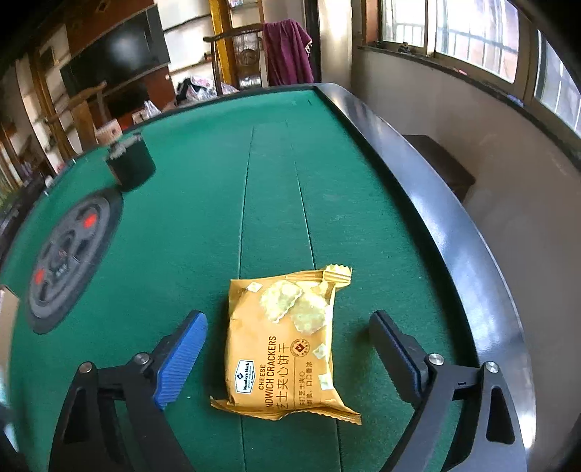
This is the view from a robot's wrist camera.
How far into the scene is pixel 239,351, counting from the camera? 89mm.
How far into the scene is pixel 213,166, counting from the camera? 229mm.
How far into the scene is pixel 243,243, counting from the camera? 158mm.
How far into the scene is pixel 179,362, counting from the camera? 76mm.
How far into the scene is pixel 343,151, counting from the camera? 225mm.
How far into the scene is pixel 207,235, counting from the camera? 166mm.
